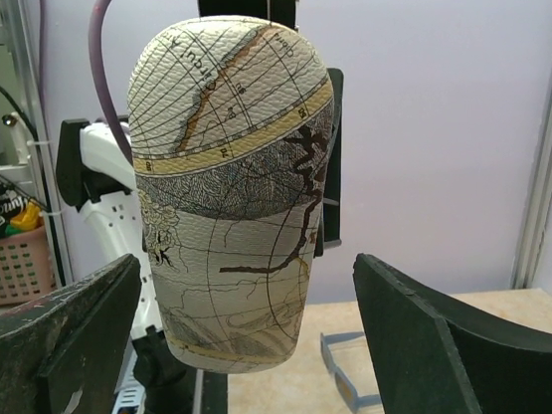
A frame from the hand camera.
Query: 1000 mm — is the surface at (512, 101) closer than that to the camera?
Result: Yep.
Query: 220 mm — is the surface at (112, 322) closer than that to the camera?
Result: Yep.
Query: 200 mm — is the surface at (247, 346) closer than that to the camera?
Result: Yep.
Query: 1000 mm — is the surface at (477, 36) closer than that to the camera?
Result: Yep.
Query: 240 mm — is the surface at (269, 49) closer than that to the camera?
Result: Yep.
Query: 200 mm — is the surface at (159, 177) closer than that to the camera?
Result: Yep.
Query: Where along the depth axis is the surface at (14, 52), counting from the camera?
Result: 636 mm.
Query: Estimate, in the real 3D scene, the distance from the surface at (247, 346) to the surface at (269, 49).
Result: 115 mm.
